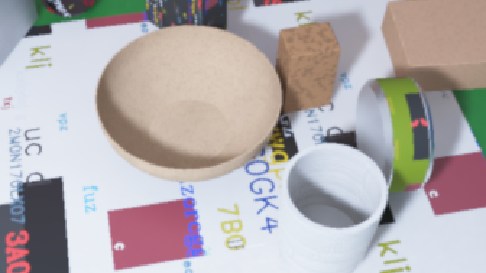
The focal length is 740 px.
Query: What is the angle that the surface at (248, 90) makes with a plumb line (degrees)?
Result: 46
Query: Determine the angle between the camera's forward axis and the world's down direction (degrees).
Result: 36
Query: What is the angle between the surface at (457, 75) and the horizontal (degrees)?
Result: 90
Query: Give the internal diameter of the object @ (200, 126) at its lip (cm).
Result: 13.8
